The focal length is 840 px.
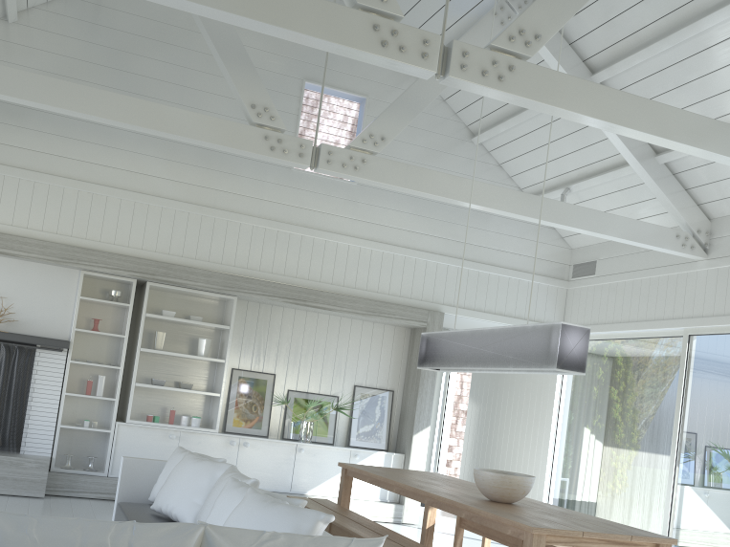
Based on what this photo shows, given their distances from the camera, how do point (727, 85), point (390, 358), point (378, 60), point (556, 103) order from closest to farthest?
point (378, 60) < point (556, 103) < point (727, 85) < point (390, 358)

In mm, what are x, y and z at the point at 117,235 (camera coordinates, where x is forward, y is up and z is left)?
(8474, 372, 2474)

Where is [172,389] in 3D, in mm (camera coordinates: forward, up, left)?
(8555, -1190, 1969)

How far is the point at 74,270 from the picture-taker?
8.39 metres

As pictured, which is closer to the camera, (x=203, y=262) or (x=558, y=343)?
(x=558, y=343)

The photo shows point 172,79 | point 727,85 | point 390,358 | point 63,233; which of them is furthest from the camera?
point 390,358

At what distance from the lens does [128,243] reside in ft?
27.9

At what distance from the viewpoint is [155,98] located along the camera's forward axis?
875cm

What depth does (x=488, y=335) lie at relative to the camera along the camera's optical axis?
558 cm

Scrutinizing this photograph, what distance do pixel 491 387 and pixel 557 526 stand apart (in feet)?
24.1

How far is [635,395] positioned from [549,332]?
4447 millimetres

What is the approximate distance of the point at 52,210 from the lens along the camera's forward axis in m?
8.28

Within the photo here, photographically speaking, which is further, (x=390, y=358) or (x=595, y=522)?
(x=390, y=358)

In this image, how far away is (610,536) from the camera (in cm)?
425

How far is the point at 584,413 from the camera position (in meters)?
9.63

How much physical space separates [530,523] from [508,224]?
6.20m

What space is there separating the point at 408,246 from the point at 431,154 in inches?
43.5

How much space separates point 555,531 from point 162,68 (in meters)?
6.50

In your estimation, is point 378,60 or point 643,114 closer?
point 378,60

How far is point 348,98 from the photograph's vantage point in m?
9.70

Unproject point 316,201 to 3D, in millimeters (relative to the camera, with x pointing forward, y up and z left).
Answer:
(9257, 776, 529)

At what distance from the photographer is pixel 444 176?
23.8 ft

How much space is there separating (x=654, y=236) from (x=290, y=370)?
405 centimetres
